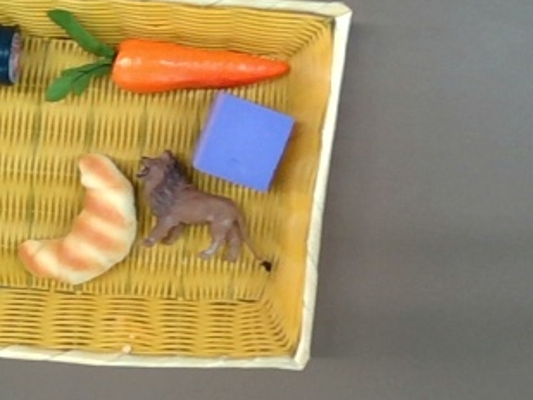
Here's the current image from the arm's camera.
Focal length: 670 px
> If the image were wrongly displayed as its mirror image, which way would one look from the carrot at 147,66 to find the purple block at 244,138, left or right?
a: right
b: left
b
> In the camera image, which way does the gripper travel when it goes straight from the purple block at 244,138 over to the carrot at 147,66: left or right?
a: left
b: right
a
> If you spun the picture half a turn, which of the purple block at 244,138 or the carrot at 147,66 would sit higher in the frame?
a: the purple block
b: the carrot
a
